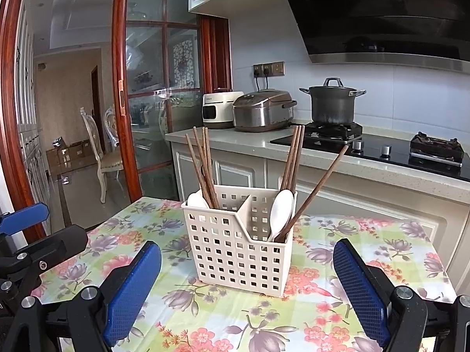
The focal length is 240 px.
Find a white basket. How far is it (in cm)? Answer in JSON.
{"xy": [230, 252], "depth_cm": 33.0}
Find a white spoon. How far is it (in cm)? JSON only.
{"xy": [282, 205], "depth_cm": 32.5}
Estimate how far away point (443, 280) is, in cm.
30.1
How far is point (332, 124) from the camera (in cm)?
91.8
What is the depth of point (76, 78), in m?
4.140
